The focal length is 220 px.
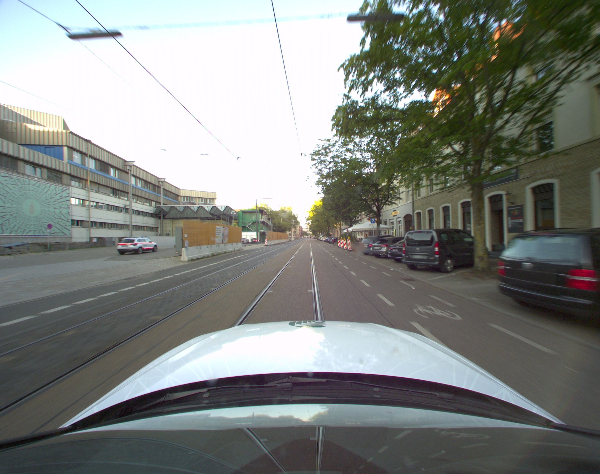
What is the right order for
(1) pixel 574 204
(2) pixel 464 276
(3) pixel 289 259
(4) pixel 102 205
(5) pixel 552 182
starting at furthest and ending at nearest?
(4) pixel 102 205 > (3) pixel 289 259 > (5) pixel 552 182 > (1) pixel 574 204 > (2) pixel 464 276

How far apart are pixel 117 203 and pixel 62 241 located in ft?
40.3

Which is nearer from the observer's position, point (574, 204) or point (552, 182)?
point (574, 204)

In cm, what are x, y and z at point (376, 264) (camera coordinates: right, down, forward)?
(412, 161, 1274)

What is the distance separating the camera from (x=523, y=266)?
4.24 meters

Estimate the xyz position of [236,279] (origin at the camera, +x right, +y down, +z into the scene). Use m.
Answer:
(-2.55, 1.62, 8.51)

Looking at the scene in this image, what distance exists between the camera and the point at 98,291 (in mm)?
7416

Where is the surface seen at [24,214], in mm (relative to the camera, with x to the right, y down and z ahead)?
(-30339, -2260, 24393)

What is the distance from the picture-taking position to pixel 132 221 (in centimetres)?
4305

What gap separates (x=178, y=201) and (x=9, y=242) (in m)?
43.7

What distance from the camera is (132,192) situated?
43146mm

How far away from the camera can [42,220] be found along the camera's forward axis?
2628 centimetres

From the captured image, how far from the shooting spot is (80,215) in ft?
103

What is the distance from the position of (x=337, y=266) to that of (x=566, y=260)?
842 cm

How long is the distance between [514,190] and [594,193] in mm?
3300

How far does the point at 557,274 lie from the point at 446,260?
532 cm

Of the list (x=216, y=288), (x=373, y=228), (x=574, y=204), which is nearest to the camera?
(x=216, y=288)

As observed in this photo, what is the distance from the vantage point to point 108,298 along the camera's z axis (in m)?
6.30

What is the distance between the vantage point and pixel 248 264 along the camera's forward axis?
13397 millimetres

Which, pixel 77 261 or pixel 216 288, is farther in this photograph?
pixel 77 261

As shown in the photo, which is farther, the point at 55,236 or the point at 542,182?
the point at 55,236

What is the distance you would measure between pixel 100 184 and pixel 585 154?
1982 inches

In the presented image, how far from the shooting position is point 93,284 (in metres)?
9.07
